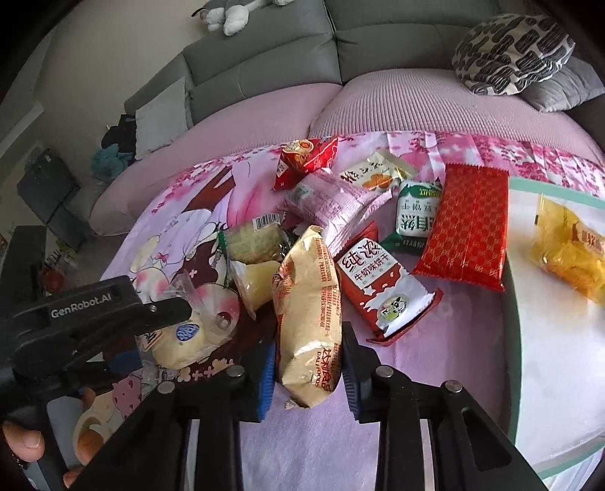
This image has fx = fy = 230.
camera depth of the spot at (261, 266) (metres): 0.171
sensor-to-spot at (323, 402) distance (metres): 0.129
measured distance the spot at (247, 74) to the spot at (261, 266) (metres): 1.027
